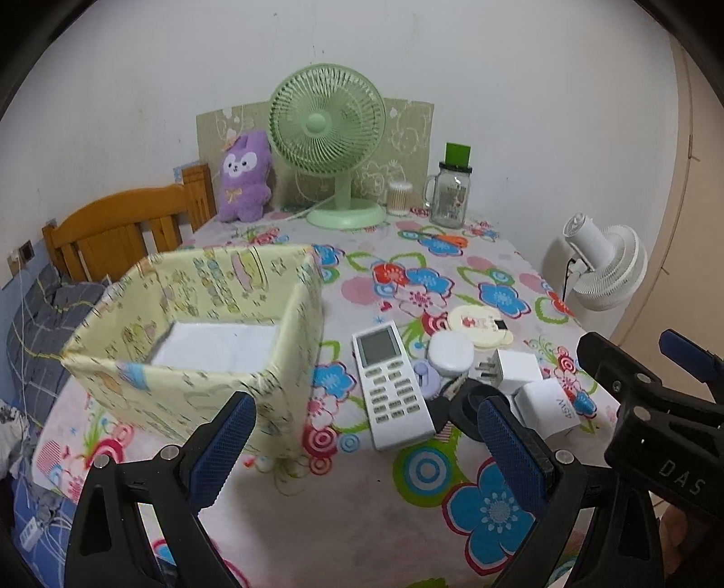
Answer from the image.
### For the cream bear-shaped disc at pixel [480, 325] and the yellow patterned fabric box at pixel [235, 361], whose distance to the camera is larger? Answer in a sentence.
The cream bear-shaped disc is further away.

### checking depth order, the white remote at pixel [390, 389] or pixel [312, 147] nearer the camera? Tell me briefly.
Looks like the white remote at pixel [390, 389].

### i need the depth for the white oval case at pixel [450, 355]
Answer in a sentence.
Its depth is about 25 cm.

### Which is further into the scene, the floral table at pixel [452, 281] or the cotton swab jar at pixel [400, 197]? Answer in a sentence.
The cotton swab jar is more distant.

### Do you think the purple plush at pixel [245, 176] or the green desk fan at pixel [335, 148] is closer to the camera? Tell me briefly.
the green desk fan

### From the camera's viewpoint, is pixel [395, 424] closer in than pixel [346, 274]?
yes

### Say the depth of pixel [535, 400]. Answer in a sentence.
It's 20 cm away.

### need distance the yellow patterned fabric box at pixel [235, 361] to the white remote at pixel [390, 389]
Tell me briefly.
Around 15 cm, point to point.

